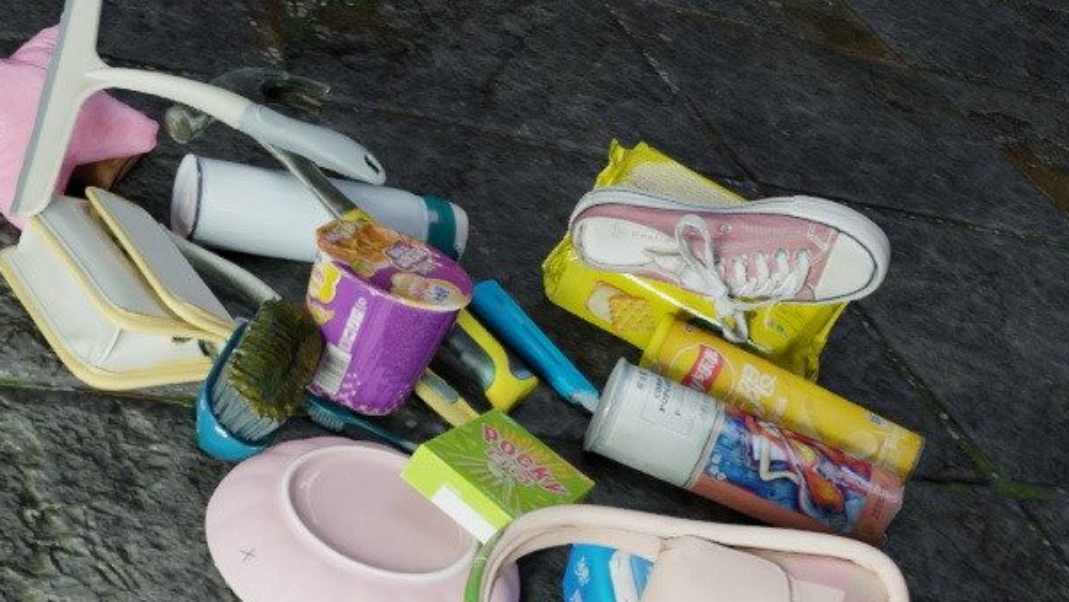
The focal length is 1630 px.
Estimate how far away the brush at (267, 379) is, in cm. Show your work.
Edges: (303, 307), (220, 458)
Actual span across the line of sight ≈ 10.7 cm
Span in the image = √((303 - 220)² + (458 - 307)²) = 172 px
Distance = focal length · actual span / span in the image = 1630 · 10.7 / 172 = 101.4 cm
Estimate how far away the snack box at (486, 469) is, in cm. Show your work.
Edges: (403, 470), (592, 486)
Actual span across the line of sight ≈ 11.7 cm
Span in the image = √((592 - 403)² + (486 - 470)²) = 190 px
Distance = focal length · actual span / span in the image = 1630 · 11.7 / 190 = 100.4 cm
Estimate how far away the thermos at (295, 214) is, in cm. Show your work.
Edges: (171, 195), (466, 244)
Actual span across the line of sight ≈ 22.6 cm
Span in the image = √((466 - 171)² + (244 - 195)²) = 299 px
Distance = focal length · actual span / span in the image = 1630 · 22.6 / 299 = 123.2 cm
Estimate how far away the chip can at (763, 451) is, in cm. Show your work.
Edges: (600, 399), (893, 520)
Actual span across the line of sight ≈ 22.2 cm
Span in the image = √((893 - 600)² + (520 - 399)²) = 317 px
Distance = focal length · actual span / span in the image = 1630 · 22.2 / 317 = 114.2 cm
